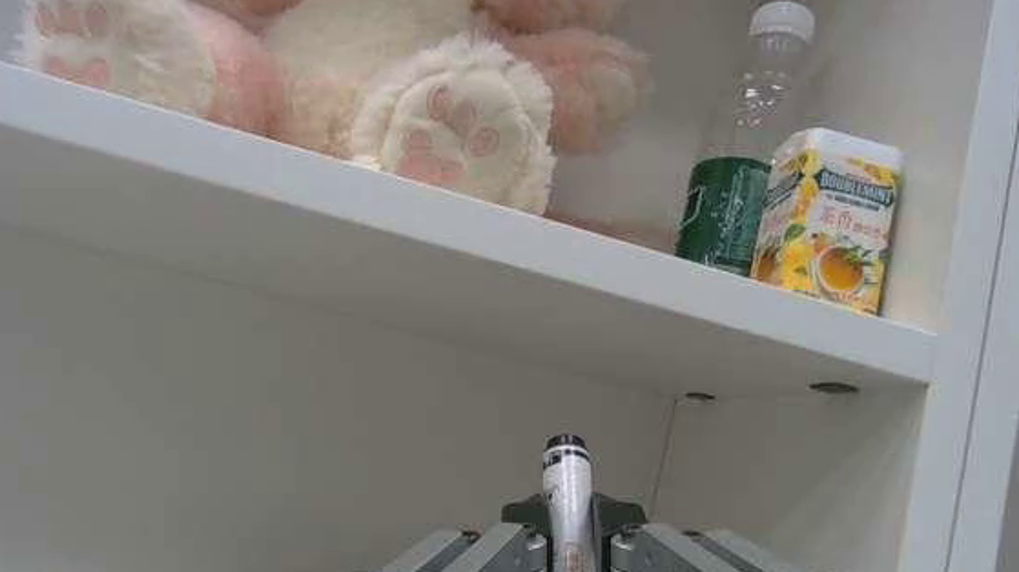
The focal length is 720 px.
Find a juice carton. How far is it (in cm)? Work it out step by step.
Position in the image: (832, 194)
Edges: (766, 204), (887, 229)
Span in pixels = √((887 − 766)² + (229 − 204)²) = 124 px
Actual span ≈ 4.8 cm
Depth = focal length × actual span ÷ span in pixels = 720 × 4.8 ÷ 124 = 27.9 cm
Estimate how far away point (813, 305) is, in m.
0.237
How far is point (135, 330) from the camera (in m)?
0.421
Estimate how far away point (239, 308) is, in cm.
43.2
